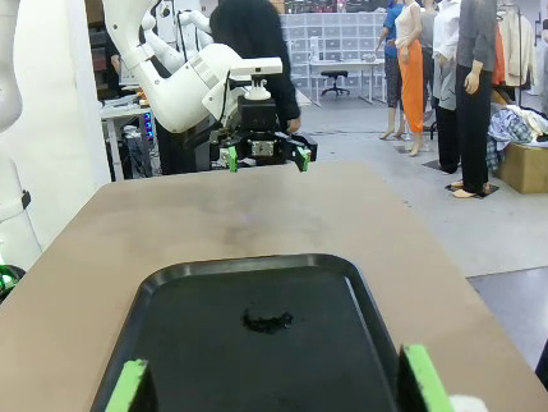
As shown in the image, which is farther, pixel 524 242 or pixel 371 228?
pixel 524 242

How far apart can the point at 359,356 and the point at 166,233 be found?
39.4cm

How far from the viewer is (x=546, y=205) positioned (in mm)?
2997

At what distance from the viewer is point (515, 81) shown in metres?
3.90

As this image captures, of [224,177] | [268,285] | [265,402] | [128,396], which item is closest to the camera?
[128,396]

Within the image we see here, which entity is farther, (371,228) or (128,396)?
(371,228)

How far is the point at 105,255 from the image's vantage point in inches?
25.07

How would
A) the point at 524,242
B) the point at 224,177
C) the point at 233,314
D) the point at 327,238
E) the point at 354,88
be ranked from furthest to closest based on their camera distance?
the point at 354,88 → the point at 524,242 → the point at 224,177 → the point at 327,238 → the point at 233,314

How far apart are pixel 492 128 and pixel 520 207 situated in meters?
0.78

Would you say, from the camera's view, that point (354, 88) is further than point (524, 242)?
Yes

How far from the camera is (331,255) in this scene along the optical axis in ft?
1.85

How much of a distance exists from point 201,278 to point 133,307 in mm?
104

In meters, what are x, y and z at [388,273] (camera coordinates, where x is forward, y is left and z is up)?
(0.549, -0.142, -0.082)

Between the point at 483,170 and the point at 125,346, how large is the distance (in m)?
3.20

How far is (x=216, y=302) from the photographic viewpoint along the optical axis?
20.12 inches

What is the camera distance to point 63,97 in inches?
65.25

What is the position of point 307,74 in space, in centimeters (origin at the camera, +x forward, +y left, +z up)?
(582.1, -44.7, 171.2)

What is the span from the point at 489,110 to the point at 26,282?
3.15 metres

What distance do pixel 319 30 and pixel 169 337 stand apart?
572.9cm

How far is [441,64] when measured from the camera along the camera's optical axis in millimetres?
3409

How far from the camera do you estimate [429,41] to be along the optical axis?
12.933ft

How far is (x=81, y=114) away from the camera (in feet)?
5.54

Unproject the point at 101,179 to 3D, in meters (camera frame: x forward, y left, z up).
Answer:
(1.865, 0.738, 0.115)
